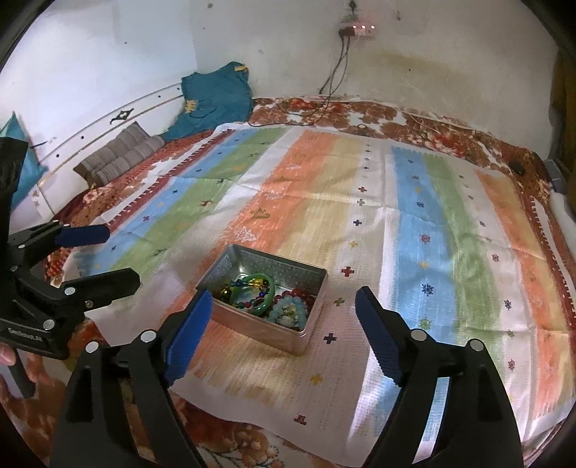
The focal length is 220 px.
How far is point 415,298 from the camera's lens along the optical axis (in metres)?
0.280

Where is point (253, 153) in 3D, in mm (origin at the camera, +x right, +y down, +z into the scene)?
(-105, -253, 643)

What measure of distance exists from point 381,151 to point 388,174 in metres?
0.156

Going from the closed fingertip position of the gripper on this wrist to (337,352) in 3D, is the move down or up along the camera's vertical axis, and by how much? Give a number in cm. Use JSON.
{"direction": "down", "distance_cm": 10.3}

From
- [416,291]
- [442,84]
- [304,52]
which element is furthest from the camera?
[304,52]

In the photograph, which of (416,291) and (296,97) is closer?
(416,291)

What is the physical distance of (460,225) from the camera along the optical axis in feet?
1.245

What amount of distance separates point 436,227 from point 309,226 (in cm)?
26.7

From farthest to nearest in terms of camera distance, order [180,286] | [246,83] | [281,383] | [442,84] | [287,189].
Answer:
[246,83] → [442,84] → [287,189] → [180,286] → [281,383]

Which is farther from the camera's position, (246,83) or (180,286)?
(246,83)

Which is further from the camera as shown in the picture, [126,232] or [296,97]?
[296,97]

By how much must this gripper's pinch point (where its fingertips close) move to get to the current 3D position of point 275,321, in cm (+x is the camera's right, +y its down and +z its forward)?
(-1.7, 7.7, 14.7)

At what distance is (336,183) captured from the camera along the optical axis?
499 millimetres

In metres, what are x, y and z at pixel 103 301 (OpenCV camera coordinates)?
(-0.100, 0.036, 0.085)

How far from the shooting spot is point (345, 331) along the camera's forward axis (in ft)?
0.831

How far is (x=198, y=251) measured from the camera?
36.7 centimetres

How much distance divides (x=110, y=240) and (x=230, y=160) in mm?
411

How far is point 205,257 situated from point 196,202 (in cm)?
18.3

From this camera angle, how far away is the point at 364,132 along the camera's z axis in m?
0.747

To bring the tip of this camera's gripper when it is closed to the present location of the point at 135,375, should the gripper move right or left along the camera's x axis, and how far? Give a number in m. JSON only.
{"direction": "left", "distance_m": 0.050}

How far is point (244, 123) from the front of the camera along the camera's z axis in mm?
873

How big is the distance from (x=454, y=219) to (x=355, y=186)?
0.826 feet

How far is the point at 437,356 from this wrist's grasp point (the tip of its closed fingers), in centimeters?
8.9

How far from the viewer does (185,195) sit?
0.510m

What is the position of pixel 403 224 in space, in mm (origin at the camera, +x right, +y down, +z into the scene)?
(223, -21, 386)

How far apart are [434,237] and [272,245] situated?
0.310 m

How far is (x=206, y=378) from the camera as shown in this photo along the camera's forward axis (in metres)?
0.210
